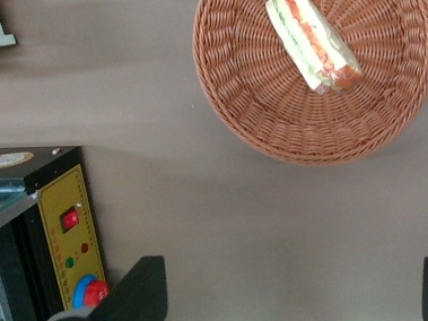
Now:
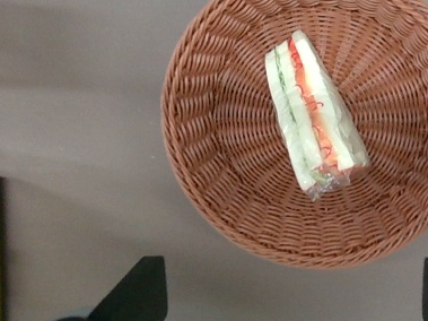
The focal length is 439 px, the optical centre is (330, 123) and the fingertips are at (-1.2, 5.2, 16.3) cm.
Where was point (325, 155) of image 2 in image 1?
[324, 61]
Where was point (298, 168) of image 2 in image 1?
[306, 74]
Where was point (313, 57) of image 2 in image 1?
out of view
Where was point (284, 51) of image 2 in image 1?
out of view
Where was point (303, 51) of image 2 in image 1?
out of view
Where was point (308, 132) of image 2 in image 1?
[308, 48]
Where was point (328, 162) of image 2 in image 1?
[327, 65]
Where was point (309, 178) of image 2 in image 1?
[316, 79]
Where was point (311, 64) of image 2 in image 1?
[301, 0]
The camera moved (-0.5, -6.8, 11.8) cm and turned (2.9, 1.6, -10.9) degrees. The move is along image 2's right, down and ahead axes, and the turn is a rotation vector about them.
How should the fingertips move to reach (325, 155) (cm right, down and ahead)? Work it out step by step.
In image 1: (324, 61)
Lens distortion: small
With the camera's turn undone = (324, 61) rotated by (-2.9, -1.6, 10.9) degrees = (322, 82)
Parallax in y = 82 − 155 = -73 px
Pixels from centre = 82 − 123 = -41 px
Depth = (focal length × move down − pixels from centre × move ahead) / parallax = (439 × (-6.8) − (-41) × 11.8) / (-73) = (-2985.2 − (-483.8)) / (-73) = -2501.4 / (-73) = 34.3 cm
Right of the camera = (x − centre x) × depth / focal length = (325 − 330) × 34.3 / 439 = -0.4 cm
Down from the camera = (y − centre y) × depth / focal length = (155 − 123) × 34.3 / 439 = 2.5 cm
Offset = (right, down, depth) − fingertips = (-0.4, 2.5, 34.3) − (-1.2, 5.2, 16.3) = (0.8, -2.7, 18.0) cm
Between the fingers? no
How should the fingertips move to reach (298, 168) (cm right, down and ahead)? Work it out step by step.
In image 1: (306, 74)
Lens distortion: small
With the camera's turn undone = (306, 74) rotated by (-2.9, -1.6, 10.9) degrees = (301, 91)
Parallax in y = 91 − 168 = -77 px
Pixels from centre = 91 − 123 = -32 px
Depth = (focal length × move down − pixels from centre × move ahead) / parallax = (439 × (-6.8) − (-32) × 11.8) / (-77) = (-2985.2 − (-377.6)) / (-77) = -2607.6 / (-77) = 33.9 cm
Right of the camera = (x − centre x) × depth / focal length = (298 − 330) × 33.9 / 439 = -2.5 cm
Down from the camera = (y − centre y) × depth / focal length = (168 − 123) × 33.9 / 439 = 3.5 cm
Offset = (right, down, depth) − fingertips = (-2.5, 3.5, 33.9) − (-1.2, 5.2, 16.3) = (-1.3, -1.7, 17.6) cm
Between the fingers? no
